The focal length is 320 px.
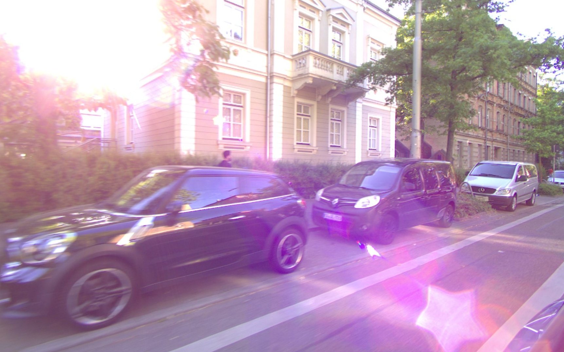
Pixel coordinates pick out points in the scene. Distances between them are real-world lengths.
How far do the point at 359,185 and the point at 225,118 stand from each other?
6.54 m

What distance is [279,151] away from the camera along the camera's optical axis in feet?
43.6

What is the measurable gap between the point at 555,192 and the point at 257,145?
61.8ft

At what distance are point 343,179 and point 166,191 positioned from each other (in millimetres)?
5271

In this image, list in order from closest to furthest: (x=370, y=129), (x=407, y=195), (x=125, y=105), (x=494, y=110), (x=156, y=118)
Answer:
(x=407, y=195), (x=156, y=118), (x=125, y=105), (x=370, y=129), (x=494, y=110)

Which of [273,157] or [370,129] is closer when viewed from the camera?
[273,157]

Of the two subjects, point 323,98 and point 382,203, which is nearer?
point 382,203

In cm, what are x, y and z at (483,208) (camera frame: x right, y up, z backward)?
(700, -106, -1152)

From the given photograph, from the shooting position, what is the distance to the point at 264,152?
13.1 m

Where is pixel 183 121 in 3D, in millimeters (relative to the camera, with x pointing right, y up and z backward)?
(-3299, 1753, -10733)

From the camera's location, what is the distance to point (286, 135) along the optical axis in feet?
44.6

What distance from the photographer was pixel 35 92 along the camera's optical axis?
8043mm

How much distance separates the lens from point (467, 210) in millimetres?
10494

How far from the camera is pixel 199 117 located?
11.1 m

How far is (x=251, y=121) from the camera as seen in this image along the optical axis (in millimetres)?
12644

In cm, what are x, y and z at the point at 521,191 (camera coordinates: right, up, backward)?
(938, -58, -1305)

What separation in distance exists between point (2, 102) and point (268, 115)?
9540 millimetres

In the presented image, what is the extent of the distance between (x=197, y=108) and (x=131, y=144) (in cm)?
520

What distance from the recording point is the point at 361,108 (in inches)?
668

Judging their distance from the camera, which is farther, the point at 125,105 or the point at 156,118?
the point at 125,105

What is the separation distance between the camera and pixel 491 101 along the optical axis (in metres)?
31.2

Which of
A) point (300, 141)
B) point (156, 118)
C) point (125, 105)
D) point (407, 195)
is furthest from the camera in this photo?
point (125, 105)

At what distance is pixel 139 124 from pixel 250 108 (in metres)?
5.14
